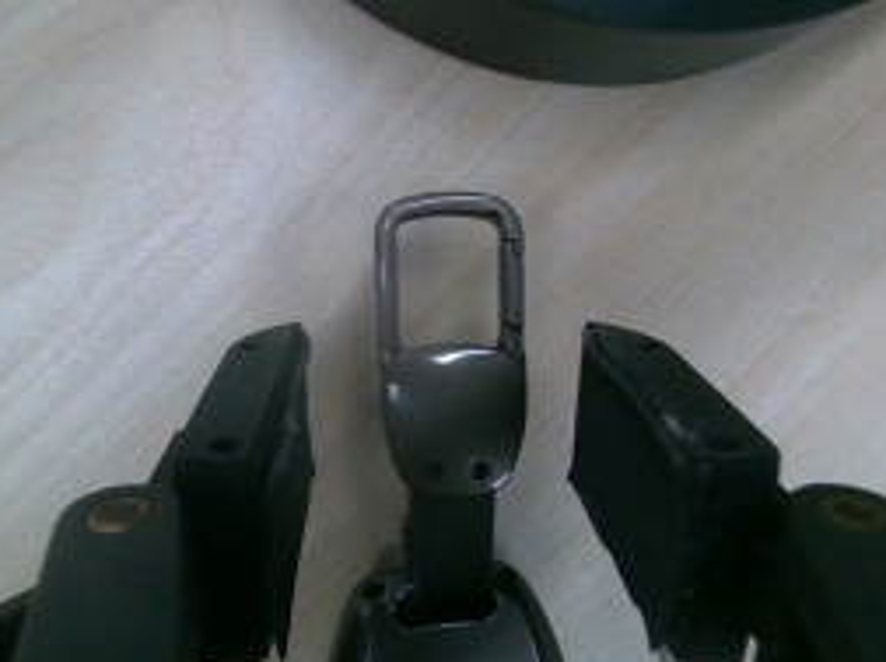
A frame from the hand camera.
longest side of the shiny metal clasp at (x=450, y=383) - 36 millimeters
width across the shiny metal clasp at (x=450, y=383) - 17 millimeters
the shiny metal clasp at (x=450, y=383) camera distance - 88 millimeters
